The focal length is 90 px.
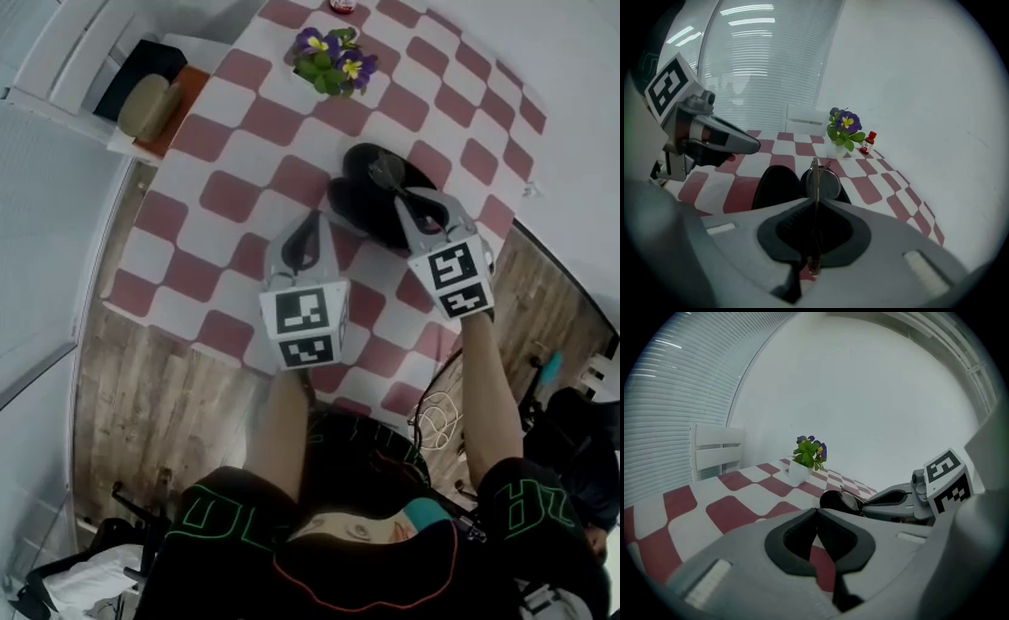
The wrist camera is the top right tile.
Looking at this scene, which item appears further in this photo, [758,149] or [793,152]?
[793,152]

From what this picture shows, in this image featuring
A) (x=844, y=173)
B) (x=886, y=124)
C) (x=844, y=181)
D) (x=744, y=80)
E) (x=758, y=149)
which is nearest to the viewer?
(x=758, y=149)

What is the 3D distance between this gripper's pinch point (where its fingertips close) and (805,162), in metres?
0.15

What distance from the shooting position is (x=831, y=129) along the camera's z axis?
0.23 m

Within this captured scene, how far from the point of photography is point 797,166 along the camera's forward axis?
228mm

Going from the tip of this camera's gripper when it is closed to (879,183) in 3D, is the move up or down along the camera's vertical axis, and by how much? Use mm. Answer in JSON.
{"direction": "down", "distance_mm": 39}

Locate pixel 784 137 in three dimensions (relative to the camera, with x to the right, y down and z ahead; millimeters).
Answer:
(-129, -63, 340)

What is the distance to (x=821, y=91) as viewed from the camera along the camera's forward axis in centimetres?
64.1

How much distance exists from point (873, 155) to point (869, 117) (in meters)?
0.28

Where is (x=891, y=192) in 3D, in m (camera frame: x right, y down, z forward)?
(0.223, 0.116, 0.218)

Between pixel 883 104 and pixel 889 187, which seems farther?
pixel 883 104

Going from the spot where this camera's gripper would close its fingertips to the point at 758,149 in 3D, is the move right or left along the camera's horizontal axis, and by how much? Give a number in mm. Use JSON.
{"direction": "left", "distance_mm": 94}

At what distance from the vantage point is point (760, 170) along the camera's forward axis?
0.18 meters

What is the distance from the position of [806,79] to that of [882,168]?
754 mm

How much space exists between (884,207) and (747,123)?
955mm

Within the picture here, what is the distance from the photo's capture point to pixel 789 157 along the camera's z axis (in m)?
0.25

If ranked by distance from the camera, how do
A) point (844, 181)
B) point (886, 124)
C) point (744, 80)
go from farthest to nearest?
point (744, 80), point (886, 124), point (844, 181)

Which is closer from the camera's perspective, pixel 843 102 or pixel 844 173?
pixel 844 173

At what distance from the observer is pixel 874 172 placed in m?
0.28

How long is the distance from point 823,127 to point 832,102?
8.82 inches

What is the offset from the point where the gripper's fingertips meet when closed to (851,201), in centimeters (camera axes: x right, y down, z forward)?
(8.0, 5.0, 6.7)

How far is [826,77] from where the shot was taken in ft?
1.91

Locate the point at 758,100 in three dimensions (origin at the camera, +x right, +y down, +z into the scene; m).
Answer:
(-0.458, -0.412, 0.567)

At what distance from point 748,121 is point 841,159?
78.4cm

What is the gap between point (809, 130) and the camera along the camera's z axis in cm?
79.2

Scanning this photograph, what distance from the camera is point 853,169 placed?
0.883 feet

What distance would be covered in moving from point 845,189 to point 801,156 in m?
0.15
